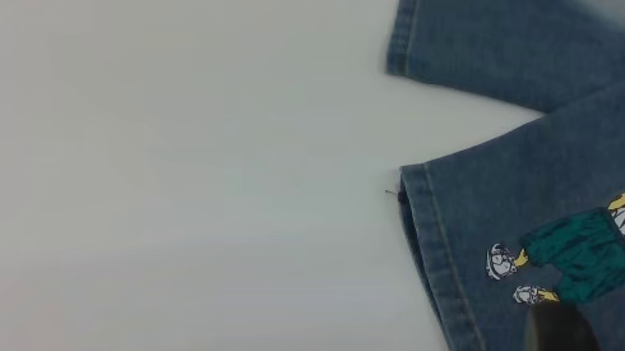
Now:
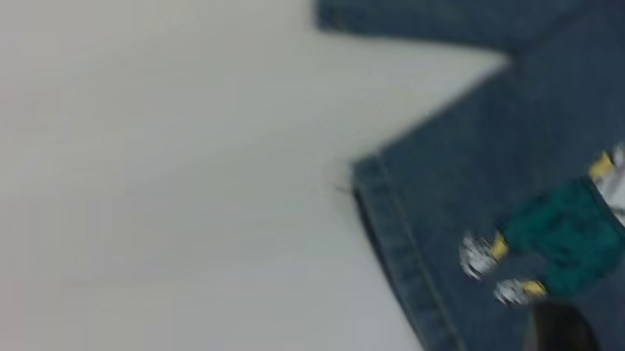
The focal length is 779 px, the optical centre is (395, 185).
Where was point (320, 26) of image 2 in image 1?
[389, 71]
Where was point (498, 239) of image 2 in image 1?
[520, 253]
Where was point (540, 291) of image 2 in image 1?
[552, 298]
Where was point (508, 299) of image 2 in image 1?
[524, 300]
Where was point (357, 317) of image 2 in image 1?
[387, 295]
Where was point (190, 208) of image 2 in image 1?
[255, 189]
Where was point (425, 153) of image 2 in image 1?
[465, 174]
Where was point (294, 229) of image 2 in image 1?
[341, 217]
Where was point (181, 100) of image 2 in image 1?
[263, 106]
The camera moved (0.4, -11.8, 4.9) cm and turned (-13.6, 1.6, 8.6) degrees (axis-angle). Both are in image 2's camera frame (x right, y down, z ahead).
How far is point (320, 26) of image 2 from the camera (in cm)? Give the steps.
In image 1: (389, 71)
Lens distortion: small
Corrected for the turn = (389, 71) rotated by (13.6, -1.6, -8.6) degrees = (333, -124)
Shift in y = -124 - 26 = -150 px
Pixels from centre = -124 - 185 = -309 px
Depth = (focal length * move down - pixels from centre * move ahead) / shift = (779 * (-11.8) - (-309) * 4.9) / (-150) = (-9192.2 - (-1514.1)) / (-150) = -7678.1 / (-150) = 51.2 cm
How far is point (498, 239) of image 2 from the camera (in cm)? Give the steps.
In image 1: (520, 253)
Lens distortion: small
Corrected for the turn = (520, 253) rotated by (13.6, -1.6, -8.6) degrees = (494, 50)
Shift in y = 50 - 239 = -189 px
Pixels from centre = 50 - 185 = -135 px
Depth = (focal length * move down - pixels from centre * move ahead) / shift = (779 * (-11.8) - (-135) * 4.9) / (-189) = (-9192.2 - (-661.5)) / (-189) = -8530.7 / (-189) = 45.1 cm
